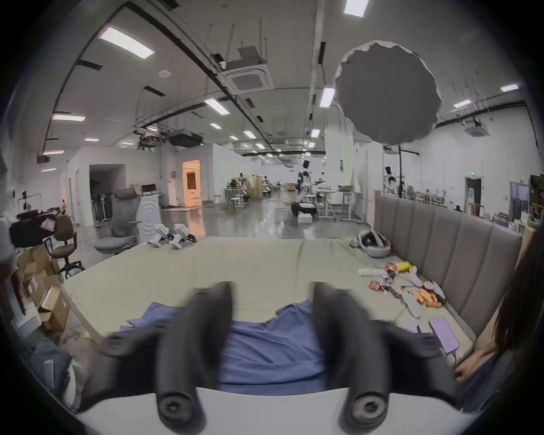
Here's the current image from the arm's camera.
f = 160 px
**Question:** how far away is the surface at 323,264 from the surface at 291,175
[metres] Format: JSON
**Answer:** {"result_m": 6.95}

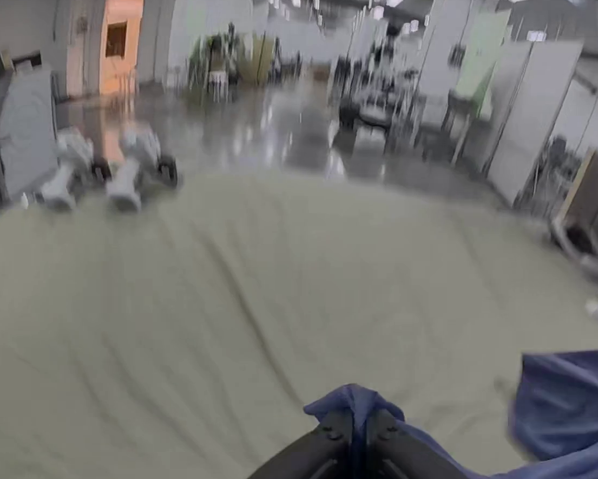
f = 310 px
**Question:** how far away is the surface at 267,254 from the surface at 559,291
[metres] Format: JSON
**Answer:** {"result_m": 0.66}

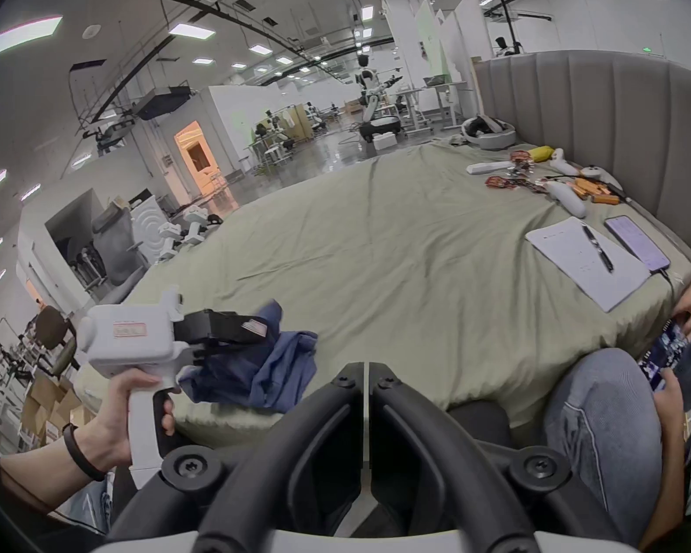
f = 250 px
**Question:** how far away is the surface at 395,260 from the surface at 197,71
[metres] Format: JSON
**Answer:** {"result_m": 8.48}

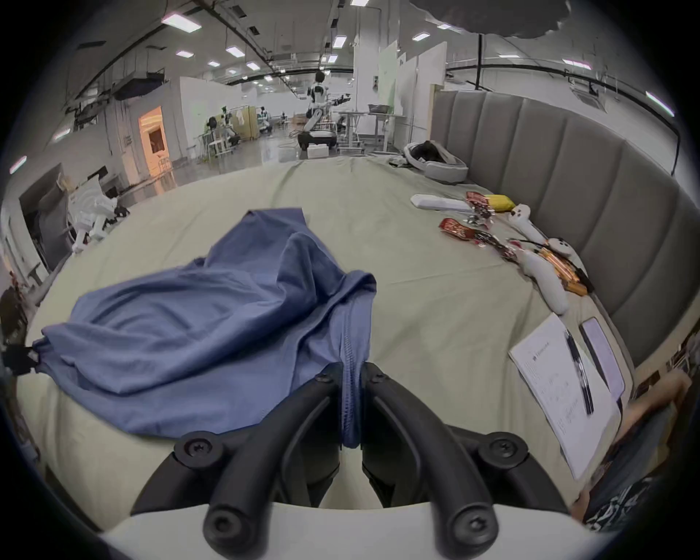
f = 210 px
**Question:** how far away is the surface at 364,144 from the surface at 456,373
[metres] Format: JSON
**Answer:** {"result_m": 4.70}

